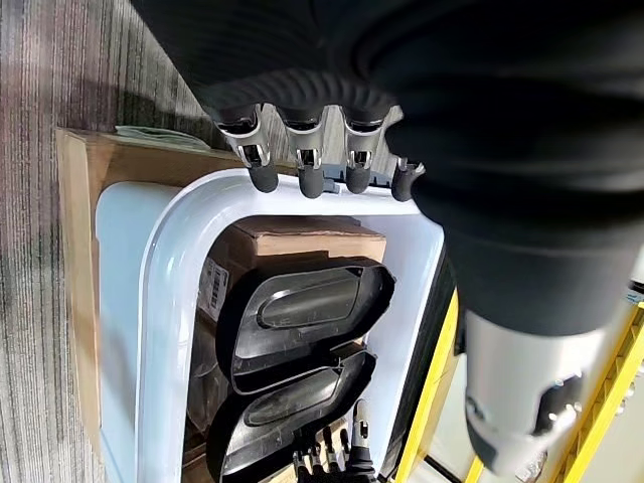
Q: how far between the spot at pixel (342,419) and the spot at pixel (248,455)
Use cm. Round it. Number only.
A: 15
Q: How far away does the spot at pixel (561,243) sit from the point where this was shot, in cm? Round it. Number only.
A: 5
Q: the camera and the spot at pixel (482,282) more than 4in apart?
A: nope
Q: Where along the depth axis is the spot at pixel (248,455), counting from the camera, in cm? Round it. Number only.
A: 34
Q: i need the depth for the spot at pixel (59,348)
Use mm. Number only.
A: 523
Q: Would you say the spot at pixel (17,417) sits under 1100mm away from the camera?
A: yep
